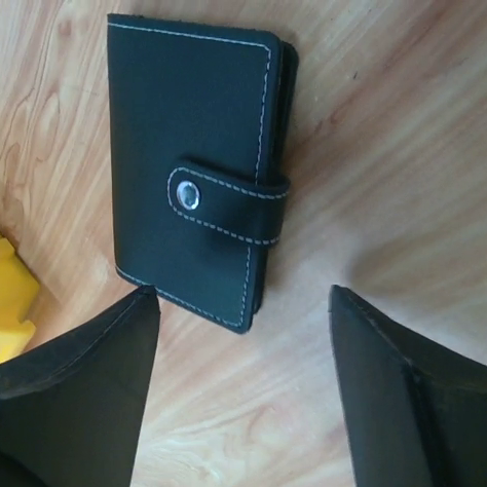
**Question:** Along the viewing direction, how far away is the card holder?
**Answer:** 13.6 centimeters

**Question:** Give me a length estimate for the card holder.
**Answer:** 10.2 centimeters

